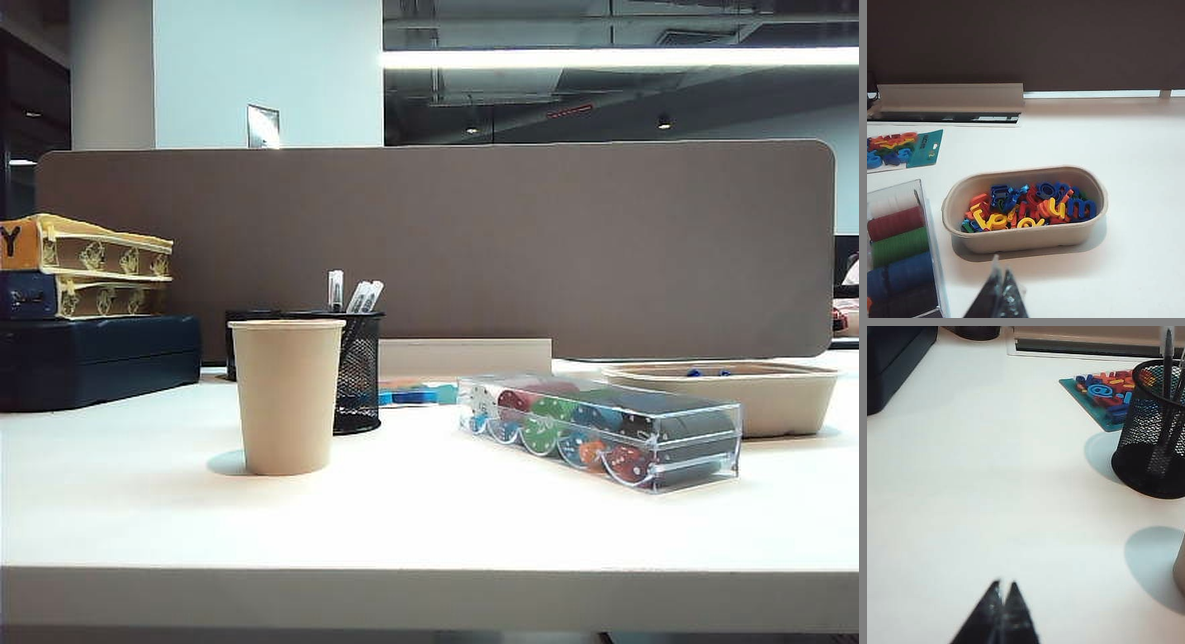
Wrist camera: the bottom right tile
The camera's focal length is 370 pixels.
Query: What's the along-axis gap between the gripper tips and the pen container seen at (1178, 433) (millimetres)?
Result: Looking down the gripper's axis, the fingertips are behind the pen container seen at (1178, 433) by 208 mm.
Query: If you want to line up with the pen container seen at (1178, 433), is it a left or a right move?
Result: For alignment with the pen container seen at (1178, 433), the direction of travel is right.
